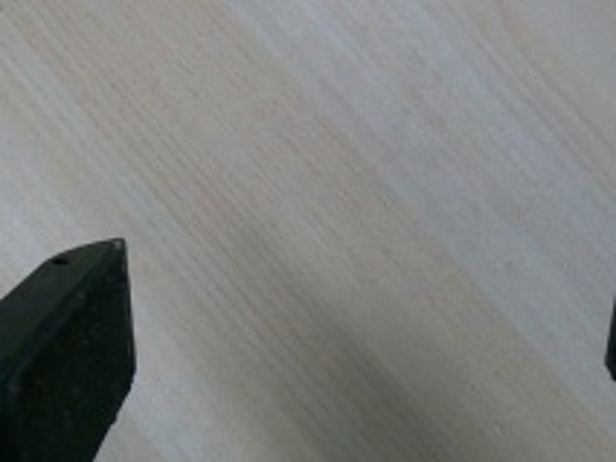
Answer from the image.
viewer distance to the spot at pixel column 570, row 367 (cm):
15.0
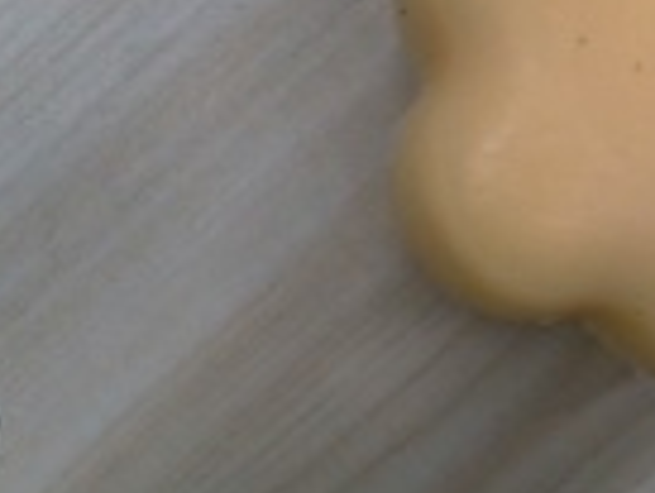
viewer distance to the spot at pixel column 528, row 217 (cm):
10.2
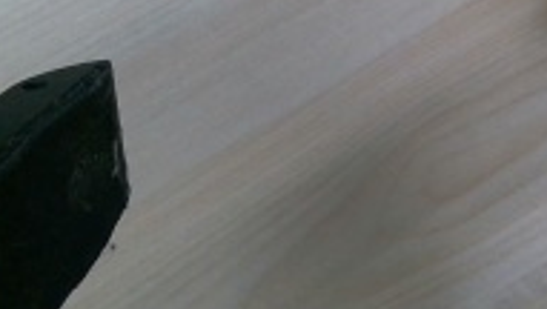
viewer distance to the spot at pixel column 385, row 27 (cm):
14.7
